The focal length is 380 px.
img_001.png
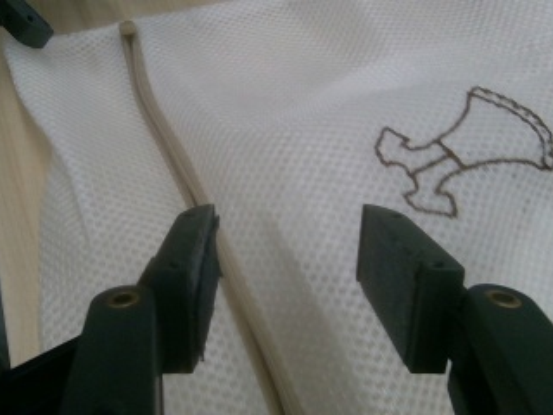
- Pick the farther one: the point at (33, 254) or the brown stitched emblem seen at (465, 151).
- the brown stitched emblem seen at (465, 151)
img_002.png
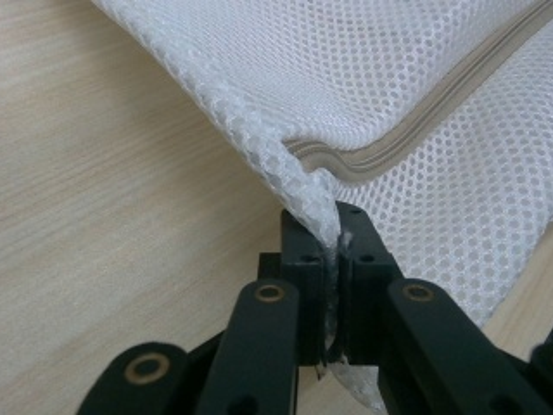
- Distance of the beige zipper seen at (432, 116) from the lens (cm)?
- 14.5 cm
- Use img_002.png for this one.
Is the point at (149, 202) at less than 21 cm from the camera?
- yes
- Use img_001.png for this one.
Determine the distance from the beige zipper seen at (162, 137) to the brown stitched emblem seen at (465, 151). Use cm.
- 15.9 cm
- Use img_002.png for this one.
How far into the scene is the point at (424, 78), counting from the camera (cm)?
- 14.6 cm
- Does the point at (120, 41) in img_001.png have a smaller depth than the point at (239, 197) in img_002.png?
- no
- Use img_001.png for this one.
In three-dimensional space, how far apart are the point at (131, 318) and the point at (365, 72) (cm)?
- 21.4 cm
